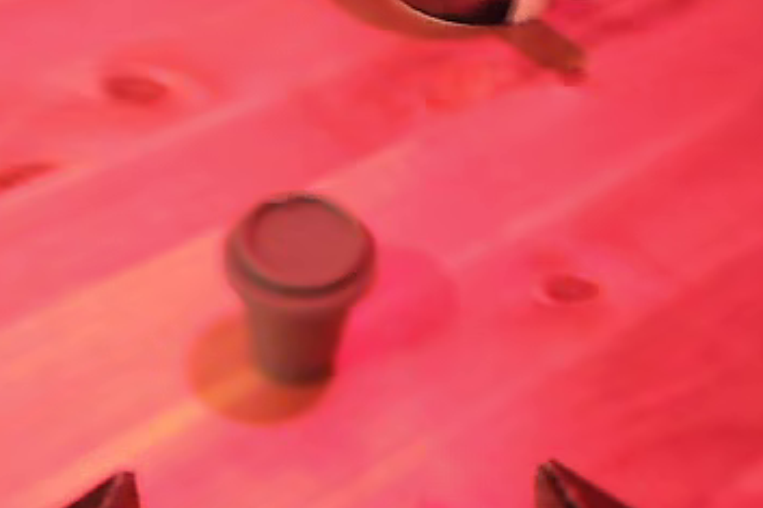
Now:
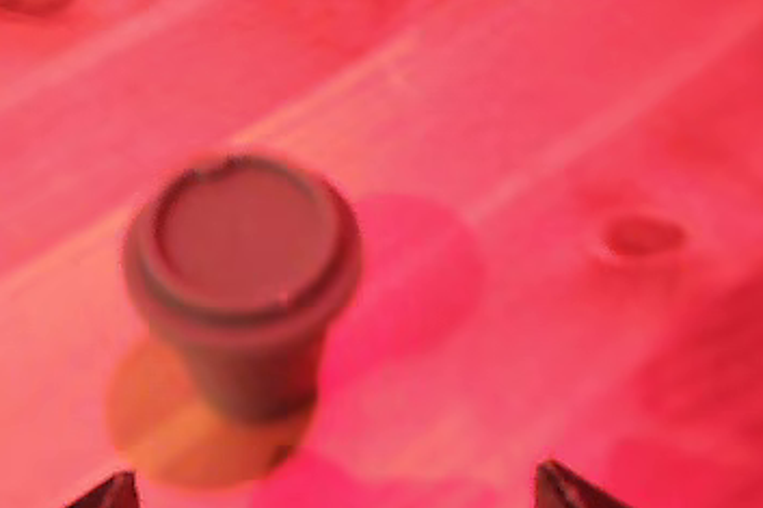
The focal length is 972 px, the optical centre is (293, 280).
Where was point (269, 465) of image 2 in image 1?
[296, 411]
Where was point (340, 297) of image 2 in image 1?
[363, 284]
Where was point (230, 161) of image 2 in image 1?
[295, 198]
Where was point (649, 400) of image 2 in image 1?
[565, 393]
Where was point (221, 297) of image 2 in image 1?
[288, 275]
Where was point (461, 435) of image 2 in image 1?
[433, 404]
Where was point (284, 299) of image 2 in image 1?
[328, 281]
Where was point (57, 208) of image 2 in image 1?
[153, 234]
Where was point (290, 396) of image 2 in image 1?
[316, 366]
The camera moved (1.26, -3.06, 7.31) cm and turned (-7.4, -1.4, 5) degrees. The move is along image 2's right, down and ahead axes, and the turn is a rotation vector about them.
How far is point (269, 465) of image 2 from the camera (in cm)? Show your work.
Same point in image 1: (296, 411)
Lens distortion: small
Without the rotation = (296, 411) rotated by (7.4, 1.4, -5) degrees = (325, 283)
Parallax in y = 283 - 465 = -182 px
Pixels from centre = 283 - 280 = 3 px
Depth = (focal length * move down - pixels from centre * move ahead) / parallax = (972 * (-3.06) - 3 * 7.31) / (-182) = (-2974.32 - 21.93) / (-182) = -2996.25 / (-182) = 16.5 cm
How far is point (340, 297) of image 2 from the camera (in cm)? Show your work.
Same point in image 1: (363, 284)
Lens distortion: small
Without the rotation = (363, 284) rotated by (7.4, 1.4, -5) degrees = (382, 151)
Parallax in y = 151 - 297 = -146 px
Pixels from centre = 151 - 280 = -129 px
Depth = (focal length * move down - pixels from centre * move ahead) / parallax = (972 * (-3.06) - (-129) * 7.31) / (-146) = (-2974.32 - (-942.99)) / (-146) = -2031.33 / (-146) = 13.9 cm
